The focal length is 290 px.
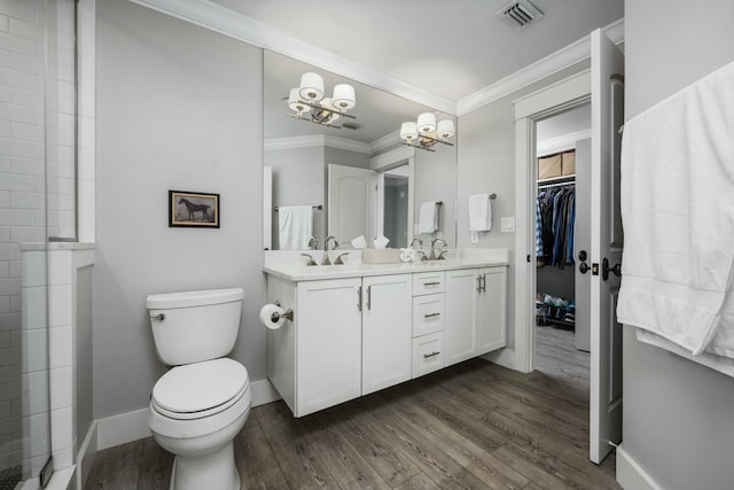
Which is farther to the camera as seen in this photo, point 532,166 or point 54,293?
point 532,166

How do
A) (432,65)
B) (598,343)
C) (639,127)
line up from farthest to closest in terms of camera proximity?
1. (432,65)
2. (598,343)
3. (639,127)

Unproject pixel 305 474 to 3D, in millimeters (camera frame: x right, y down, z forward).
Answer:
(-273, 1020, 1304)

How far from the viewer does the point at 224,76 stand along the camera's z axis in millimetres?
1770

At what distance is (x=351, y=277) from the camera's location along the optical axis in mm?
1592

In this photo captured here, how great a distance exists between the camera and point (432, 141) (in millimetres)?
2697

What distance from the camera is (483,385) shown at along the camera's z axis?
7.09 feet

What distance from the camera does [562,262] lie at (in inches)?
146

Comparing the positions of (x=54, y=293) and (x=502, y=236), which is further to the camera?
(x=502, y=236)

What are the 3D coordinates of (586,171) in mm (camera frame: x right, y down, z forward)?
(2166, -724, 2891)

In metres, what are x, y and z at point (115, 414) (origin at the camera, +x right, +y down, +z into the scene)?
(-1.29, 0.87, 1.51)

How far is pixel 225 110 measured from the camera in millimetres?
1770

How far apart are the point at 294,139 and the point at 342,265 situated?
0.92m

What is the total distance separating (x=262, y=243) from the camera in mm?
1889

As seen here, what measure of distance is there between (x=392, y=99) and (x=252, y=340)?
2.16 meters

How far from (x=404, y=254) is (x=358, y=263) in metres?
0.42

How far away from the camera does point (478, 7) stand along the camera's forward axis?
1729 mm

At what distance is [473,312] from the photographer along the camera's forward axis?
87.2 inches

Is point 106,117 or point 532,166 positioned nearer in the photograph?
point 106,117

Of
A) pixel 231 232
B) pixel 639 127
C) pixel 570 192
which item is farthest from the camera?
pixel 570 192

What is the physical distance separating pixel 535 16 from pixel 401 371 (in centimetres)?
232

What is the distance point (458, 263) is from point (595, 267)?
3.59 feet

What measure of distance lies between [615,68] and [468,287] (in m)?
1.46
